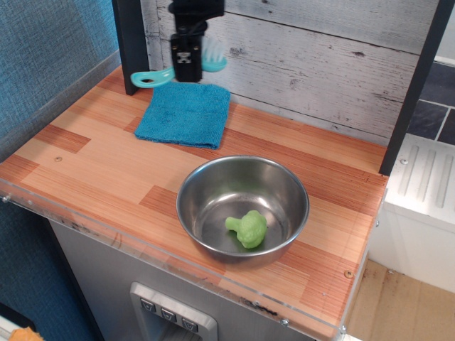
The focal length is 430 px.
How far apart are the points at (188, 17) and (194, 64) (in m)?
0.046
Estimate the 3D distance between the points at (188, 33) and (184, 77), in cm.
6.4
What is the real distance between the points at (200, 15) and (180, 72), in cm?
5.9
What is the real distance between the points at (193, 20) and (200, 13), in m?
0.016
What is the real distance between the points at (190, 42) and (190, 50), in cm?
0.9
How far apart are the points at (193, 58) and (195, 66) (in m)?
0.016
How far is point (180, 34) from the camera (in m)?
0.367
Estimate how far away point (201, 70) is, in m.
0.414
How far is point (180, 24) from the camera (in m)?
0.375
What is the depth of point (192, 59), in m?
0.411
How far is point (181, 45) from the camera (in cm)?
38.0
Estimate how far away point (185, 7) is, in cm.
38.8
